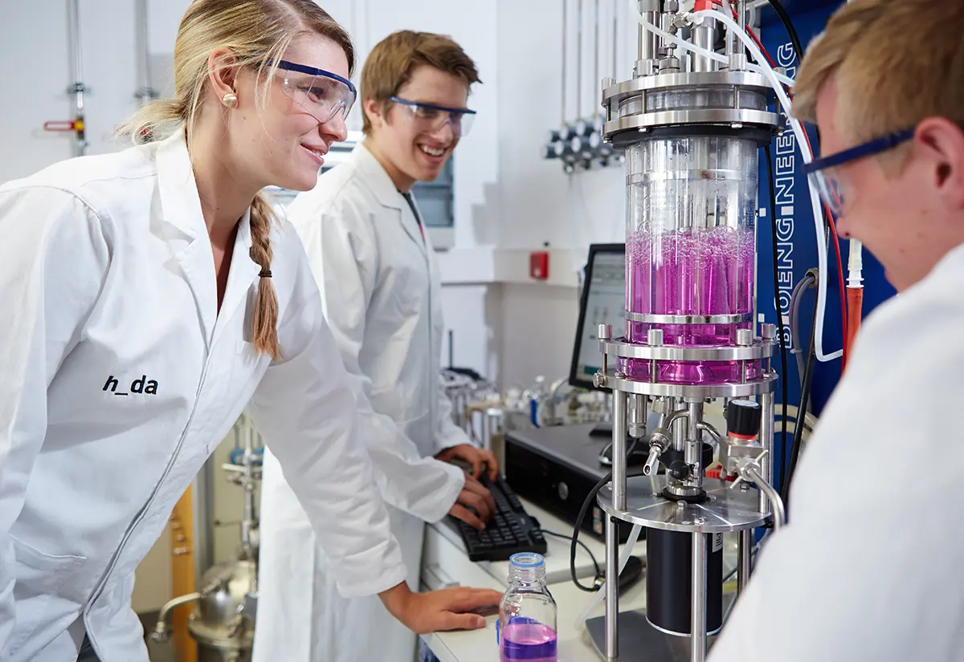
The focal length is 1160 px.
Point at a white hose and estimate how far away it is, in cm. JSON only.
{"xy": [806, 160], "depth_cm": 143.5}
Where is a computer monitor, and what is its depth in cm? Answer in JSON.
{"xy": [598, 309], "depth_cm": 227.7}
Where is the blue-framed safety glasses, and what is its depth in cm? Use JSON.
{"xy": [847, 156], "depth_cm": 103.8}
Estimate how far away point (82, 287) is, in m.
1.339
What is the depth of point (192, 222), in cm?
149.7
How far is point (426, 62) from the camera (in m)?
2.139
